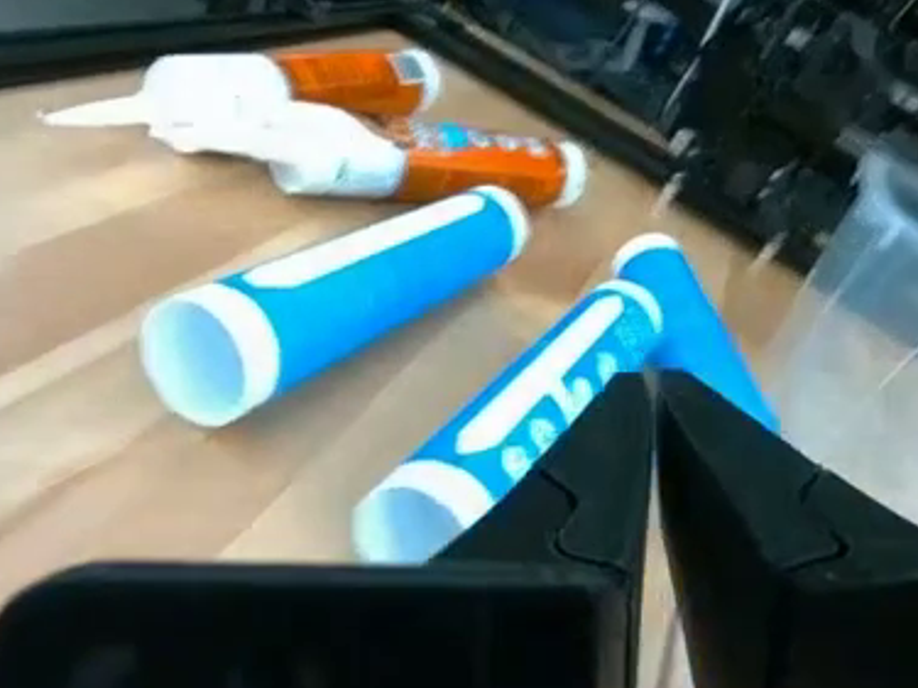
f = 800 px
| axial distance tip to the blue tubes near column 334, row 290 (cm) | 18.3 |
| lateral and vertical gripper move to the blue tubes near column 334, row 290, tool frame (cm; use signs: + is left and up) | [10.1, -5.4] |
